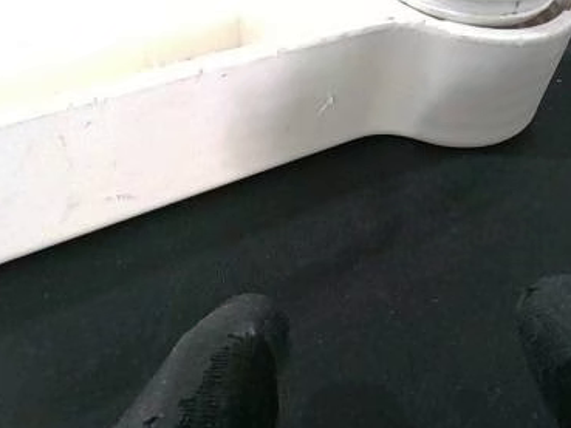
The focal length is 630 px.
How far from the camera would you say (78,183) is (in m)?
0.164

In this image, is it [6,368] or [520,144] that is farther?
[520,144]

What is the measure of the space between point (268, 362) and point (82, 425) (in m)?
0.080

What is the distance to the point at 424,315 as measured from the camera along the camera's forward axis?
0.547ft

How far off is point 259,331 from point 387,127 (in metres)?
0.133

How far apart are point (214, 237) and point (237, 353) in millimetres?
106

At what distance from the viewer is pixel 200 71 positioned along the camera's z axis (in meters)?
0.157

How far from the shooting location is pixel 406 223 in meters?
0.191

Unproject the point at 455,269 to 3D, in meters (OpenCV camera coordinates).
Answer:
(0.050, 0.016, 0.178)

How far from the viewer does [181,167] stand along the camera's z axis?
176 millimetres

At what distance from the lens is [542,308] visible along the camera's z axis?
85 mm

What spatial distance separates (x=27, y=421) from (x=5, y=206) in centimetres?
5.1

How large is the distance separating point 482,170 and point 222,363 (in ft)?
0.506

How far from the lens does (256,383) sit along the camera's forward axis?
80mm

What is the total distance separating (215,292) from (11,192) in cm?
5.4

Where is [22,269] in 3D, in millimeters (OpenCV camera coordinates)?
(-69, 15, 175)

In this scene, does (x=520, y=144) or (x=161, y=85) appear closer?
(x=161, y=85)

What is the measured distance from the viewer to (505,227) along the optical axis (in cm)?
19.0

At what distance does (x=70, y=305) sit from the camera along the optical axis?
168 millimetres

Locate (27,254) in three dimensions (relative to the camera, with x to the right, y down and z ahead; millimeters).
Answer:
(-69, 11, 178)
